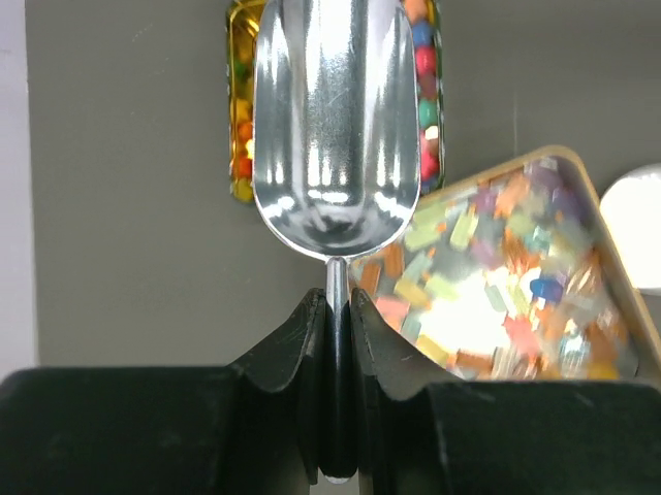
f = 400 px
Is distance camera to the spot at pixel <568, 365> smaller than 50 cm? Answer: Yes
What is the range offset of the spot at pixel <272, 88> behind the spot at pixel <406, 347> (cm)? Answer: It's 4.5 cm farther away.
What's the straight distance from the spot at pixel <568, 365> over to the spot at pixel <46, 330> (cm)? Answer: 53.2 cm or so.
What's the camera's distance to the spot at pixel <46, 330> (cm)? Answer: About 45.9 cm from the camera.
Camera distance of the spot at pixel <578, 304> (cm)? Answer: Looks like 30.4 cm.
